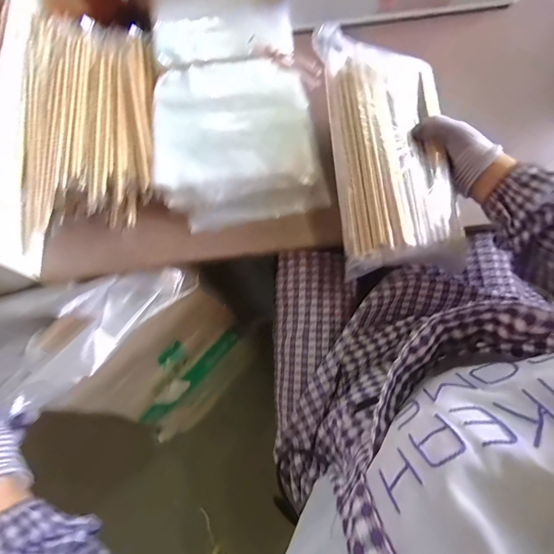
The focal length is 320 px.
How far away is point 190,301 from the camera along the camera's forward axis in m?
0.548

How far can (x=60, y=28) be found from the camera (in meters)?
0.466

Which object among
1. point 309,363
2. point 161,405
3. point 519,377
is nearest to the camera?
point 519,377

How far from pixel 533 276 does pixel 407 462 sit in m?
0.319

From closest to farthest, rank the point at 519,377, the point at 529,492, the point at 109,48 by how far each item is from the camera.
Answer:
1. the point at 529,492
2. the point at 519,377
3. the point at 109,48

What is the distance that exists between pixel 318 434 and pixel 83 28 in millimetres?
662

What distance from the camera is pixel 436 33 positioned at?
1.813 ft

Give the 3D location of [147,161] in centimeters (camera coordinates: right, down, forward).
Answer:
(-17.3, -15.5, 42.8)

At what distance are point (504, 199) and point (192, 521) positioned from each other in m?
0.997

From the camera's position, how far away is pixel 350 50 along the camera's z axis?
40.1cm

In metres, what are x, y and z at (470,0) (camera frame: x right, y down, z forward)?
(0.323, -0.460, 0.533)

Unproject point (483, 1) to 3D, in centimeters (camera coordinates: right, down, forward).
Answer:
(34.5, -46.3, 53.7)

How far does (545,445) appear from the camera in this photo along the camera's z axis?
15.8 centimetres

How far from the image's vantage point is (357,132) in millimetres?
384

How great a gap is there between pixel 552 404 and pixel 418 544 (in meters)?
0.105

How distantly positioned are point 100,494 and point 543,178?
100.3 cm

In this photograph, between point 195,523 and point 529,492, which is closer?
point 529,492

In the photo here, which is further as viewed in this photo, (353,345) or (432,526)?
(353,345)

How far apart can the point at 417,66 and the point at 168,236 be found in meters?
0.397

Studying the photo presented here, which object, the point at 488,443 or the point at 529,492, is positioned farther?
the point at 488,443

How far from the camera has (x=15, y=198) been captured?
41.2cm

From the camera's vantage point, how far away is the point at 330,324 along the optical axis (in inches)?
17.52

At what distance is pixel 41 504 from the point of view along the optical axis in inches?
10.67
